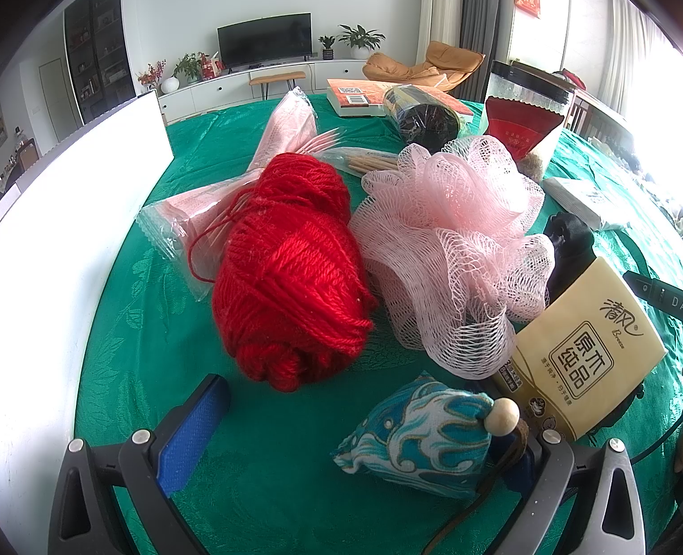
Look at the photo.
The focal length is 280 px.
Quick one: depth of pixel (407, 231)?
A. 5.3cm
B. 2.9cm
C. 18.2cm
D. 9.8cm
D
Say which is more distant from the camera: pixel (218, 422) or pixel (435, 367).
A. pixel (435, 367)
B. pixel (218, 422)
A
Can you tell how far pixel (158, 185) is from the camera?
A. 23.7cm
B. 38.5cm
A
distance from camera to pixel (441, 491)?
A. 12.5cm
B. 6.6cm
B
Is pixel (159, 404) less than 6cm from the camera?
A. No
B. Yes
A
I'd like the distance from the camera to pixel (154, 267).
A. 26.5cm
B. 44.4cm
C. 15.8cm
C
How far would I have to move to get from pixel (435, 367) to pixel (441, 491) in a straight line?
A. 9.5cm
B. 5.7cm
B
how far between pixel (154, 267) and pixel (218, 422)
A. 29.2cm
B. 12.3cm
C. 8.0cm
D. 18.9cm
B
